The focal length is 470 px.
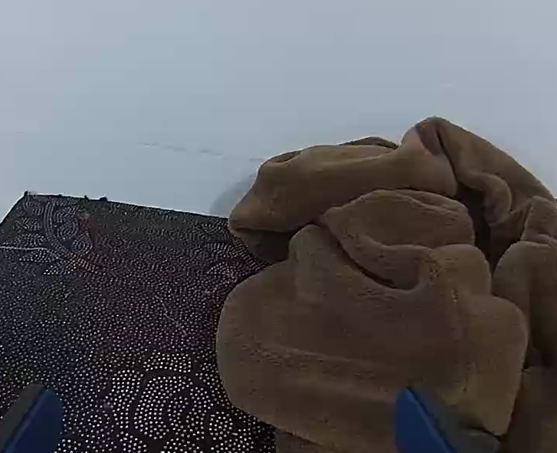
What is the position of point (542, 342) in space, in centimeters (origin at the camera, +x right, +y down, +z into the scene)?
(14.2, 5.8, 21.8)

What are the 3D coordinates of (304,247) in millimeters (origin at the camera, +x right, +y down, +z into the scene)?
(15, 12, 269)

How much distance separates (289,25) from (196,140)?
0.115 m

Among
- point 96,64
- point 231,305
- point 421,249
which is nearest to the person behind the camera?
point 421,249

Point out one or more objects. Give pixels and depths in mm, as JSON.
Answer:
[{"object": "dark dotted tabletop", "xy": [113, 352], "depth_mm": 254}, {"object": "crumpled brown fleece garment", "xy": [397, 320], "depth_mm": 206}]

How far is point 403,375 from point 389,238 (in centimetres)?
7.8

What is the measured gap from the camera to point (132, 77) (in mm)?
334

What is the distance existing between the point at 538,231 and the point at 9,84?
0.391m

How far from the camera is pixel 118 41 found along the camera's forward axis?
0.317 m

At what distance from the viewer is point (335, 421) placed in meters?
0.198

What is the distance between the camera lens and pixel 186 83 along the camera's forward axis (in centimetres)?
33.8

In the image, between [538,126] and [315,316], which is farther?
[538,126]

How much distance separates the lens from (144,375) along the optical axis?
0.245 meters

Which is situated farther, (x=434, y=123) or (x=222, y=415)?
(x=434, y=123)

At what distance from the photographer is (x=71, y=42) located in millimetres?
314

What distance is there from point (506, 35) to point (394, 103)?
0.352 ft

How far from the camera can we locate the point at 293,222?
30.9cm

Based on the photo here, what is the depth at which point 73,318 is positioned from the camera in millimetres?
268
